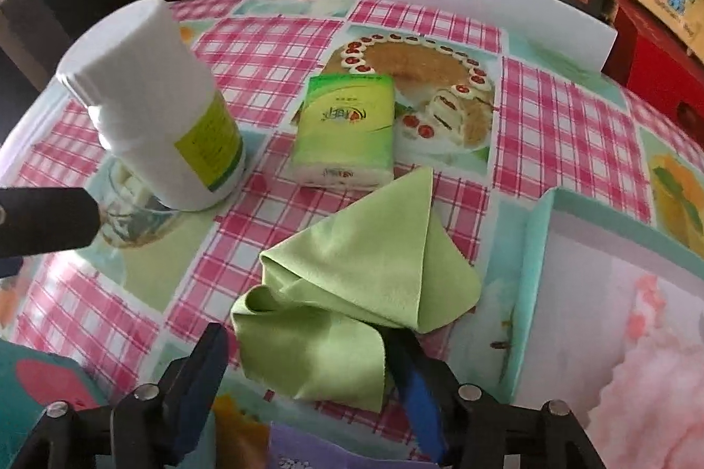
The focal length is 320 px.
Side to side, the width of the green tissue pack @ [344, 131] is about 4.6 centimeters.
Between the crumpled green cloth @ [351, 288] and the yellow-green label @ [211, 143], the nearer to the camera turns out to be the crumpled green cloth.
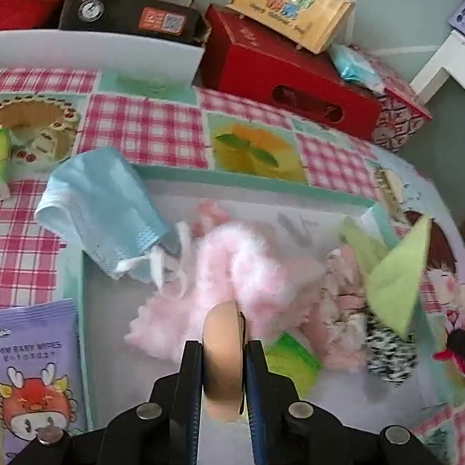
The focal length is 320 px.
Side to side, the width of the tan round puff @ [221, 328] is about 1.3 centimeters.
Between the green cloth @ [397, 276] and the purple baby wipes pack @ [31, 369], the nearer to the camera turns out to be the purple baby wipes pack.
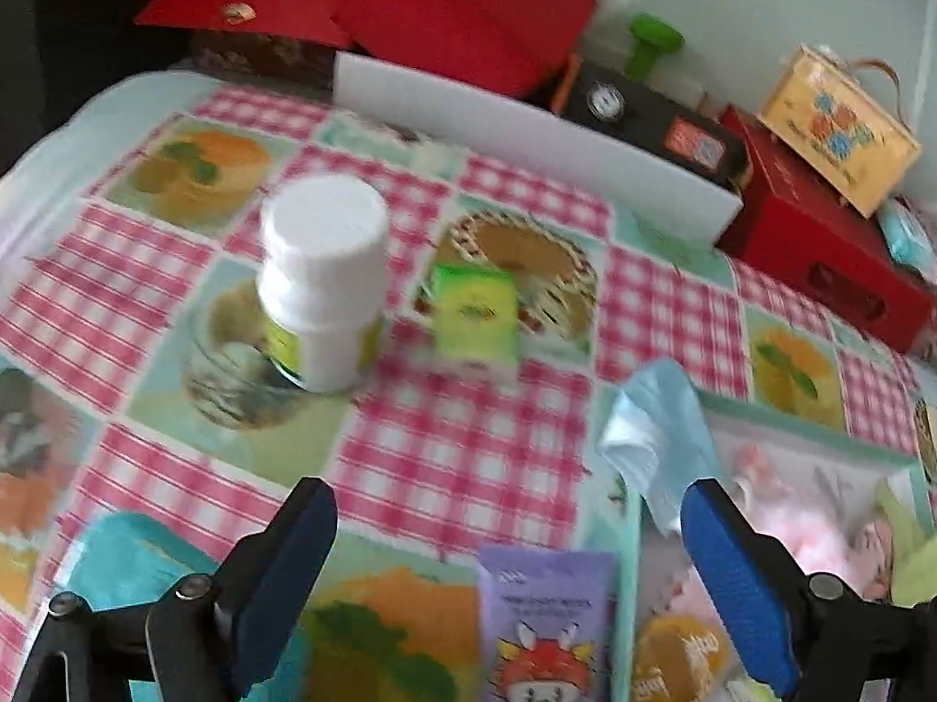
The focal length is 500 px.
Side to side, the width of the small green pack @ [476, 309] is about 4.7 centimeters.
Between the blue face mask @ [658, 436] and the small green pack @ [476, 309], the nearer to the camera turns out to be the blue face mask.
